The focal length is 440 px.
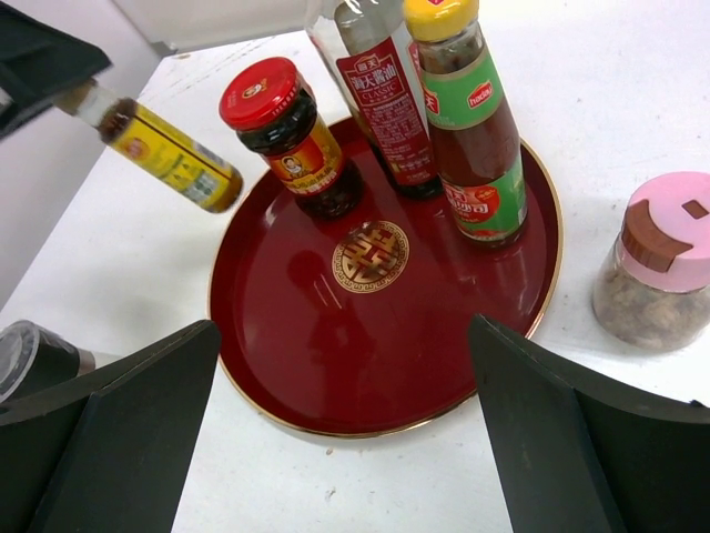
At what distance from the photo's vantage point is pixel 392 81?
0.273 m

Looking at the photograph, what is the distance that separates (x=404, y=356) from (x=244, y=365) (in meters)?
0.138

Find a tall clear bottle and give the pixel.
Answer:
[376,90]

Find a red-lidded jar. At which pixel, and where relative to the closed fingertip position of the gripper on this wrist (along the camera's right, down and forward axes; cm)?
(286, 136), offset (-4.6, -11.7, 16.9)

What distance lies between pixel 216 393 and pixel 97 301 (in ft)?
0.755

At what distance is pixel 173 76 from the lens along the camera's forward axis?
0.690 meters

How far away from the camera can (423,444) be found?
0.956 ft

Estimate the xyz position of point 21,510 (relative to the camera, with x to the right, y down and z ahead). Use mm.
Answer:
(-50, 36, 64)

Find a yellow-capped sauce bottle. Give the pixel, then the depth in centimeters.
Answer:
(472, 123), 22.8 centimeters

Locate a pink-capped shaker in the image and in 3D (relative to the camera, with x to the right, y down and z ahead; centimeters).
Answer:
[665, 261], at (13.6, -0.4, 19.0)

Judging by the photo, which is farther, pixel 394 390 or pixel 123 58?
pixel 123 58

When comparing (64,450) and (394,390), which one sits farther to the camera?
(394,390)

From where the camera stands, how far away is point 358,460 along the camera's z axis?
30.3 centimetres

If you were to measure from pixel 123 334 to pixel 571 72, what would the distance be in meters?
0.506

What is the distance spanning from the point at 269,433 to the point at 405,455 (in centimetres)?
11.2

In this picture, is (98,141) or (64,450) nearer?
(64,450)

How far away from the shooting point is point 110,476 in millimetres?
84

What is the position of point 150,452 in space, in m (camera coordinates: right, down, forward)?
(-0.048, 0.042, 0.100)

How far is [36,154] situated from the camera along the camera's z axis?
0.651m

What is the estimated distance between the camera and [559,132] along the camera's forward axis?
0.360m

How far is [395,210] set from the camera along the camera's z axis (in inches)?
15.17
